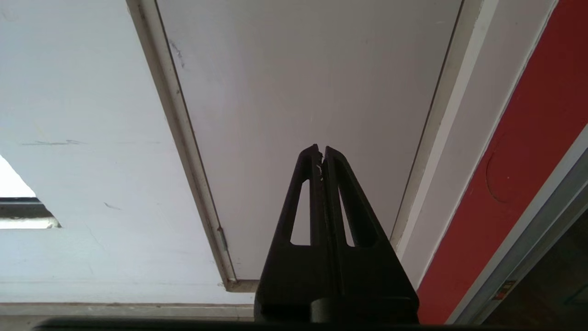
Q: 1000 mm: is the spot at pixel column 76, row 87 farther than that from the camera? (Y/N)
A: N
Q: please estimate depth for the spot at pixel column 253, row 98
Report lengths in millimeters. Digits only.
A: 596
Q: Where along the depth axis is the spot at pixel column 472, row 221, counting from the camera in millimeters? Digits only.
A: 661
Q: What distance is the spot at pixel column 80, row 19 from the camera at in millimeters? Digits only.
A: 481
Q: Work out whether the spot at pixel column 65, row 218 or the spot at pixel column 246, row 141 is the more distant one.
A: spot at pixel column 65, row 218
